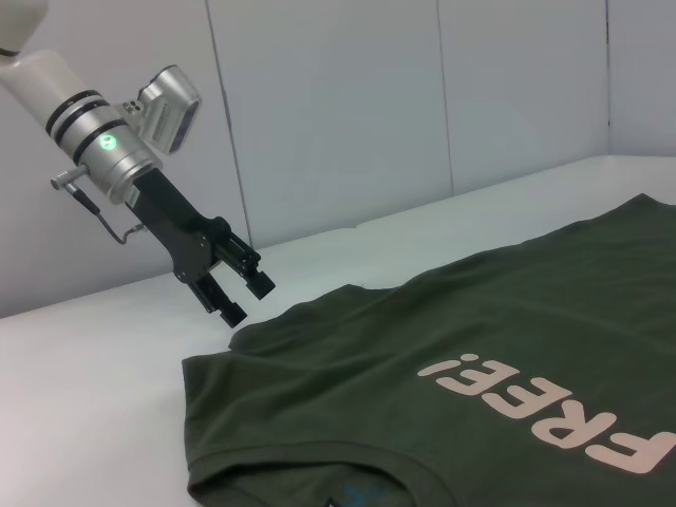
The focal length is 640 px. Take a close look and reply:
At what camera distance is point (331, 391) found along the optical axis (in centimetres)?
46.0

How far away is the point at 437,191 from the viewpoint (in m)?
1.112

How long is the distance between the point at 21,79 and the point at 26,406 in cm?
26.1

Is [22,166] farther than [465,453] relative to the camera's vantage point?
Yes

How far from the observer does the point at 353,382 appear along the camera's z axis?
18.43 inches

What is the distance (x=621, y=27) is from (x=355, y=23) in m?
0.549

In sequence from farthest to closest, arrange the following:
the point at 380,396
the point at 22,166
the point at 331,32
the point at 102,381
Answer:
the point at 331,32, the point at 22,166, the point at 102,381, the point at 380,396

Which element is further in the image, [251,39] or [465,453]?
[251,39]

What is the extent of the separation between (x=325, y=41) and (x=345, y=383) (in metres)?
0.643

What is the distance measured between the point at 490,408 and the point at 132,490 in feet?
0.744

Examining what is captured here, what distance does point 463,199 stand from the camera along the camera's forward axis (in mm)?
1082

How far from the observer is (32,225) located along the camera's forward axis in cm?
81.3

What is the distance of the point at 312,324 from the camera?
59.1 cm

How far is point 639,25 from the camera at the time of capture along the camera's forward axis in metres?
1.168

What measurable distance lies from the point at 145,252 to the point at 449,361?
54.2cm

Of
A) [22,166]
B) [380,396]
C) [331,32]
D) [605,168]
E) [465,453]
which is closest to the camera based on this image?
[465,453]

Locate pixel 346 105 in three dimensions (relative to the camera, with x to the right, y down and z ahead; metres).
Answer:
(0.004, -0.234, 0.996)

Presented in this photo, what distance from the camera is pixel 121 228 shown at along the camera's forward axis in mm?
865

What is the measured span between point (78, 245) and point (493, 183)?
2.327ft

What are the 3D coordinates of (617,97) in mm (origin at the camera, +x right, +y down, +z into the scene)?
(526, -304, 1245)

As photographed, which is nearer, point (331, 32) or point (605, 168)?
point (331, 32)

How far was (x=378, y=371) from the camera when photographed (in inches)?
18.86

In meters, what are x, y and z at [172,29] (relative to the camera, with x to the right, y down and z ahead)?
(-0.227, -0.300, 0.854)
